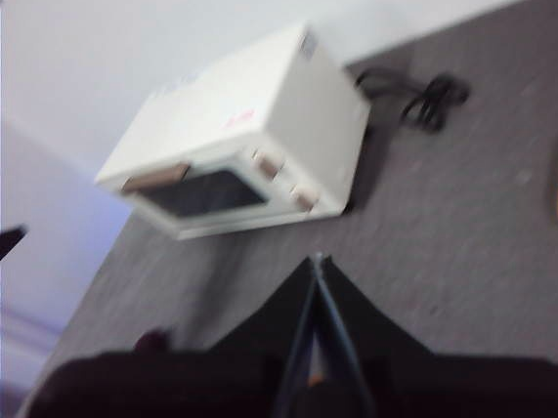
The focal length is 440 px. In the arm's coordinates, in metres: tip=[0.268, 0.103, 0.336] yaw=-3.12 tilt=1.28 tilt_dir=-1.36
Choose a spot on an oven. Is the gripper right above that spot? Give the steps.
Oven: at (245, 135)
Going straight down, the gripper lands: below the image
Offset right in the image ≈ -0.162 m
Offset up in the image ≈ 0.320 m
Image right, in the arm's axes = (cos(yaw), sin(yaw)) = (cos(-3.12), sin(-3.12)) = (-1.000, -0.022)
Image up, in the arm's axes = (-sin(yaw), cos(yaw)) = (0.022, -1.000)
Move = offset right × image right + offset up × image up = -0.162 × (-1.000, -0.022) + 0.320 × (0.022, -1.000) = (0.169, -0.316) m
New position = tip + move = (0.268, 0.103) + (0.169, -0.316) = (0.437, -0.213) m
Length of the move = √(0.169² + (-0.316)²) = 0.358 m
Lined up (within 0.02 m)? 0.358 ≥ 0.02, so no
